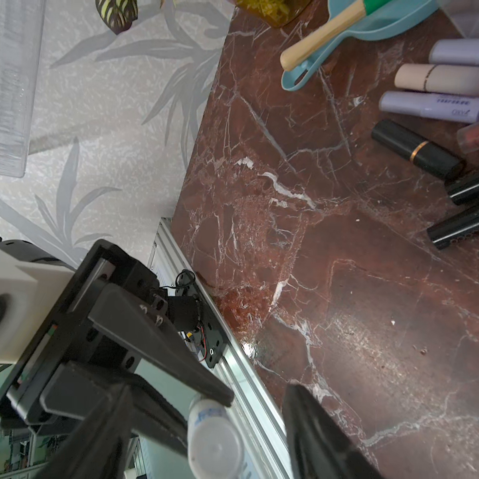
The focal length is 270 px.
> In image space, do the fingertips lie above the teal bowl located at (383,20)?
No.
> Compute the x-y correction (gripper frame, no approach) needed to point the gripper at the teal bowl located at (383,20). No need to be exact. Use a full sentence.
The sideways and vertical offset from the gripper's axis to the teal bowl located at (383,20) is 18 centimeters to the right and 15 centimeters up.
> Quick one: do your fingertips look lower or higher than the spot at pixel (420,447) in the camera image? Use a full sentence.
In the camera image, the fingertips appear higher than the spot at pixel (420,447).
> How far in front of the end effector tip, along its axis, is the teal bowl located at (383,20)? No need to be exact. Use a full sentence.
To be level with the teal bowl located at (383,20), the gripper must still advance 28 centimeters.
